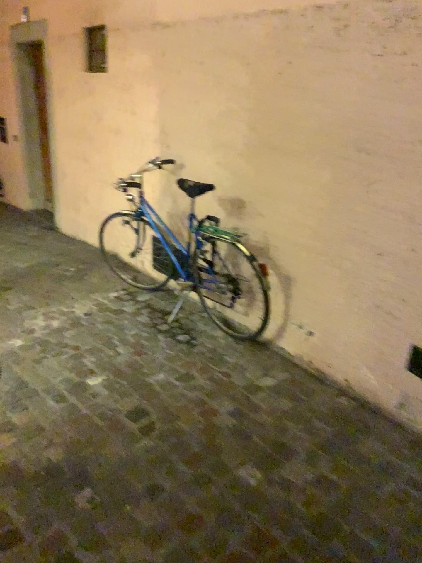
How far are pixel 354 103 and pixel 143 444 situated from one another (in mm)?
1707

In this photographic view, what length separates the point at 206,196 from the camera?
119 inches

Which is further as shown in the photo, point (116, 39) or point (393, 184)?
point (116, 39)

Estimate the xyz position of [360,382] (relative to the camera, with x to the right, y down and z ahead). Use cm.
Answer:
(72, 51, 224)

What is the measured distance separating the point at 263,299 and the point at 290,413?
82 cm

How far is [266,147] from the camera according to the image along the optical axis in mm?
2576

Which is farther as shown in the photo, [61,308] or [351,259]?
[61,308]

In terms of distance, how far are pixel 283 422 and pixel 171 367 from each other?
71 cm

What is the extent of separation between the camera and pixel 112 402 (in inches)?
86.6

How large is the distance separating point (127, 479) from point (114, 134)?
3185 millimetres

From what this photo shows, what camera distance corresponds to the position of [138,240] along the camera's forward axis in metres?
3.84

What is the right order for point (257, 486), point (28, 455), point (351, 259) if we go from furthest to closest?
point (351, 259)
point (28, 455)
point (257, 486)

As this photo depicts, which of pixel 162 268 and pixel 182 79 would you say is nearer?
pixel 182 79

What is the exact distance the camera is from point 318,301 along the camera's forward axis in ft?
7.95

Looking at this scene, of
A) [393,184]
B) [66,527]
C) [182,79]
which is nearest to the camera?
[66,527]

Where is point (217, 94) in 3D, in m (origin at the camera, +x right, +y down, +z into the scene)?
(0.05, -1.11, 2.87)

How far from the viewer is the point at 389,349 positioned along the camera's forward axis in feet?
6.87

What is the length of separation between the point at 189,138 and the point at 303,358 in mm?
1661

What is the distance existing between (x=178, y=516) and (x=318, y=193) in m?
1.56

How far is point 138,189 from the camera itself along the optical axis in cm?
302

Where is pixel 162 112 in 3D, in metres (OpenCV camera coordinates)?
(-0.35, -1.19, 3.41)

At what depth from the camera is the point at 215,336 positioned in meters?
2.94

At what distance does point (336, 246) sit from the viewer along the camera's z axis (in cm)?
227
